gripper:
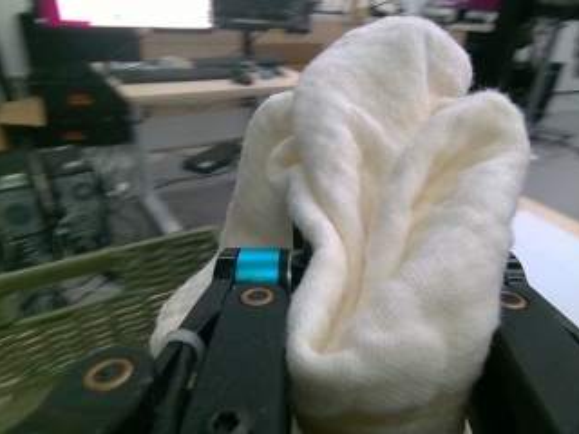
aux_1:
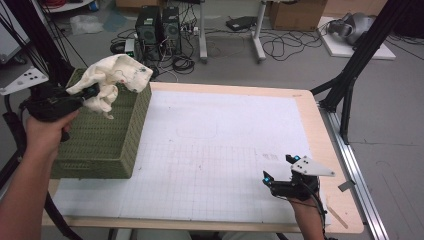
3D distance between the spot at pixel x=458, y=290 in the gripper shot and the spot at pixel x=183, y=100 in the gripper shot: 1.43m
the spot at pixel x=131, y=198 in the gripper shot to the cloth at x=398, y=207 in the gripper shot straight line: 2.11m
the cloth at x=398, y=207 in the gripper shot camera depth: 0.08m
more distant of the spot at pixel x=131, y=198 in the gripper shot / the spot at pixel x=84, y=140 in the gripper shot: the spot at pixel x=84, y=140 in the gripper shot
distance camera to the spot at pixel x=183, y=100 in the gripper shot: 1.38m
